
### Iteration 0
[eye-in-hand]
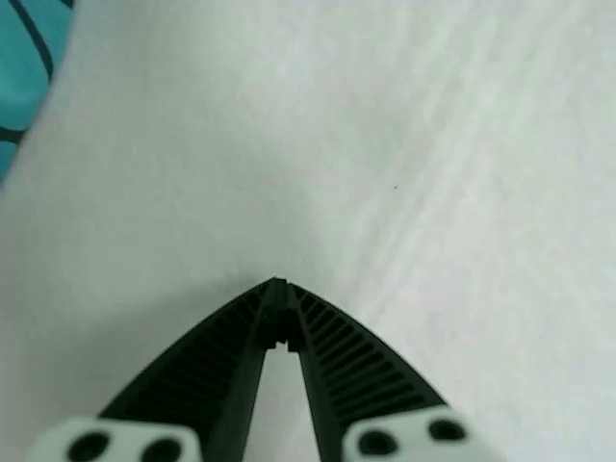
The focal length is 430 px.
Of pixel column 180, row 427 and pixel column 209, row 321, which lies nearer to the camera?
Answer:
pixel column 180, row 427

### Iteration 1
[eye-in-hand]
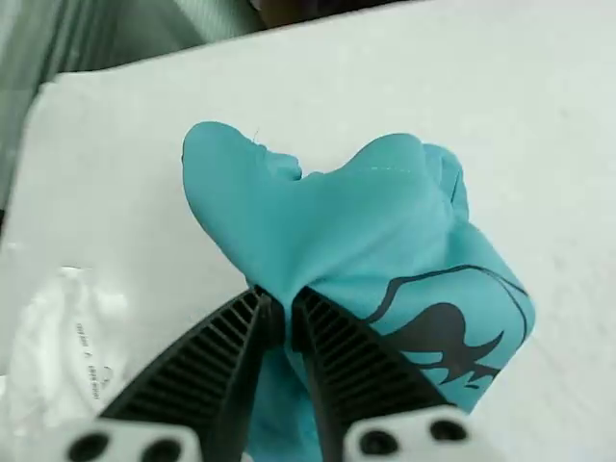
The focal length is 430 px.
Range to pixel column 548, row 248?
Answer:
323 mm
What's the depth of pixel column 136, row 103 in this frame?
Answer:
495 mm
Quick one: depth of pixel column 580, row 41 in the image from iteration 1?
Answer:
365 mm

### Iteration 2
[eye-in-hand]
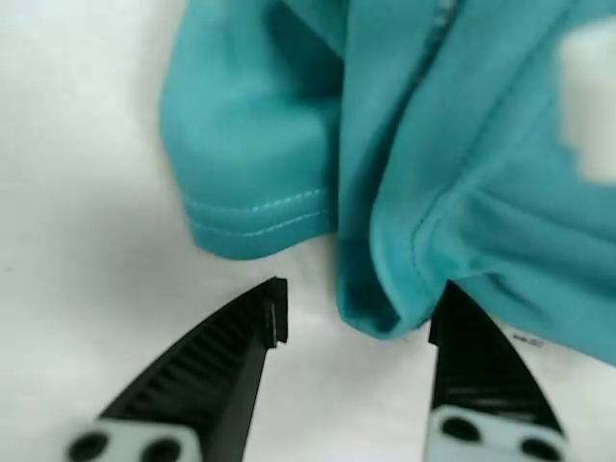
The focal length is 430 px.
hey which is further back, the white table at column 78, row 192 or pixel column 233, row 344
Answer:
the white table at column 78, row 192
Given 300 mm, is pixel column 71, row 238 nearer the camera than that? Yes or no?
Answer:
yes
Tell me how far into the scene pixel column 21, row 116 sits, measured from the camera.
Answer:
119 mm
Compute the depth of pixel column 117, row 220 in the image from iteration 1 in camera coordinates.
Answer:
448 mm
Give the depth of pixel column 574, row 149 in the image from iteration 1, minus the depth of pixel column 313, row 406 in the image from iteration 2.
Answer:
170 mm

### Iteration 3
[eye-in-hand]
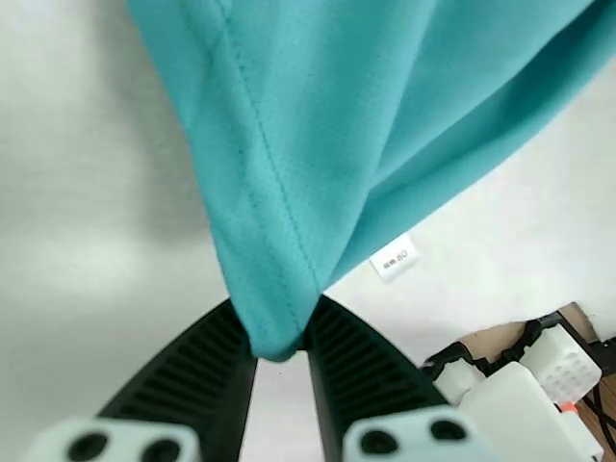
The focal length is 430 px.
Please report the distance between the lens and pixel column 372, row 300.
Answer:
189 mm
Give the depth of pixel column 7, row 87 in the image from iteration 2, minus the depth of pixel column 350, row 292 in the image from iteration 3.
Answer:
-68 mm
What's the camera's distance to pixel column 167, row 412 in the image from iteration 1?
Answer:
83 mm
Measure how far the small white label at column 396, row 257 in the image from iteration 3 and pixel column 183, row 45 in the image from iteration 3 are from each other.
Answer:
115 mm
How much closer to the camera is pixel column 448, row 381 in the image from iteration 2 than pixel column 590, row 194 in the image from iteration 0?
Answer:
32 mm
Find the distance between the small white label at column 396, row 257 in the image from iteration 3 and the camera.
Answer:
177 mm
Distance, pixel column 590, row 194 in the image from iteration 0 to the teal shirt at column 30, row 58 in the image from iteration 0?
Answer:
162 mm
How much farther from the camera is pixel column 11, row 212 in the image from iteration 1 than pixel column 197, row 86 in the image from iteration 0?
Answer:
363 mm
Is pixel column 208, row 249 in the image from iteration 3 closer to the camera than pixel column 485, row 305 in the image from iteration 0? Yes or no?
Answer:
no
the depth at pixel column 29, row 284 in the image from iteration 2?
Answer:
141 mm
